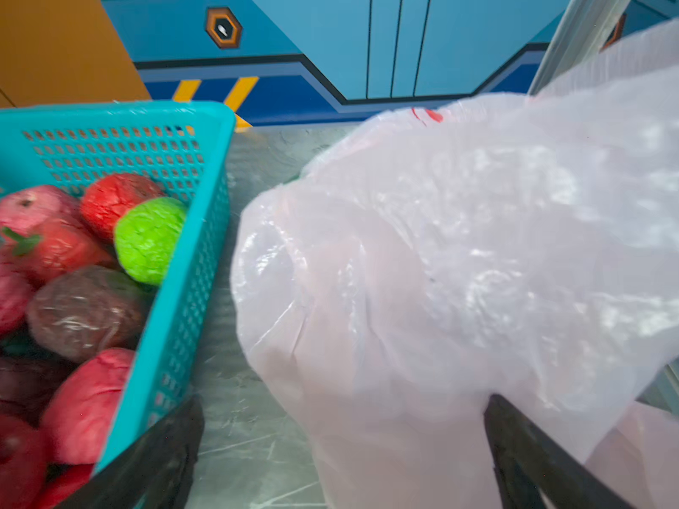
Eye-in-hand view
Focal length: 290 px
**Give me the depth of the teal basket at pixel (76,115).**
278 mm.

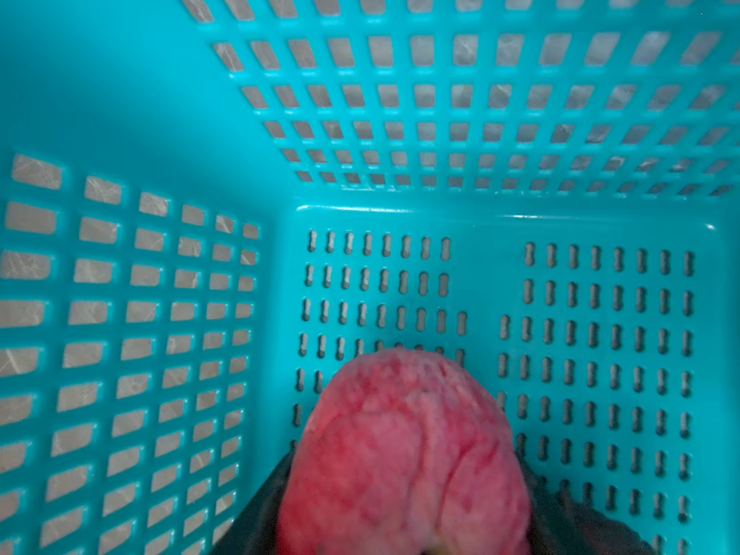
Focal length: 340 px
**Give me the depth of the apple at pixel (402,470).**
66 mm.

